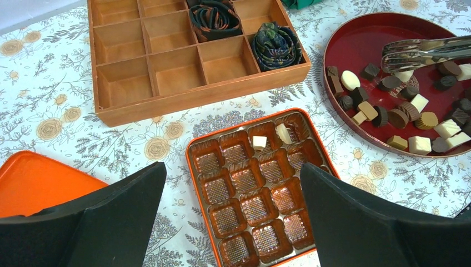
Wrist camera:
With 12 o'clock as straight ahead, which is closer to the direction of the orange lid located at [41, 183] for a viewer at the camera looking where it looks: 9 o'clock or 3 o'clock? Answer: 9 o'clock
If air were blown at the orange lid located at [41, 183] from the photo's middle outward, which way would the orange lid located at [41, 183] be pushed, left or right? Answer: Left
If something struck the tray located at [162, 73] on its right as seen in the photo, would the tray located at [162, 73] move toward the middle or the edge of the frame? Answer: The edge
